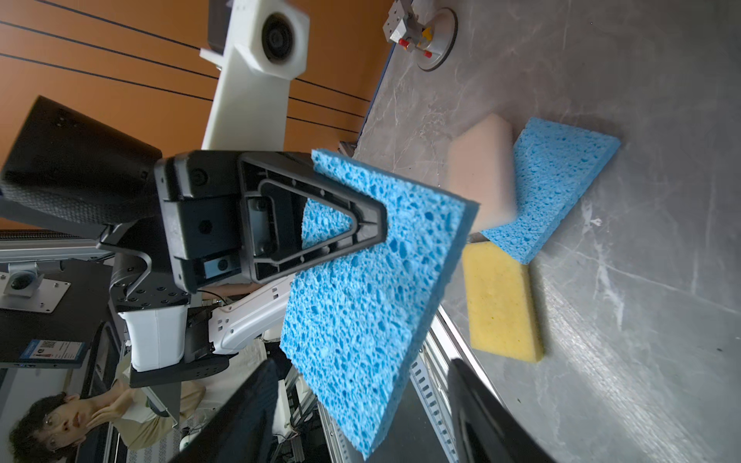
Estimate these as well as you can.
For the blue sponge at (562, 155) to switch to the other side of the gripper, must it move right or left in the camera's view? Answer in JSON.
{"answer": "left"}

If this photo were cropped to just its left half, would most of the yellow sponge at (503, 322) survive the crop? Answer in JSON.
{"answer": "no"}

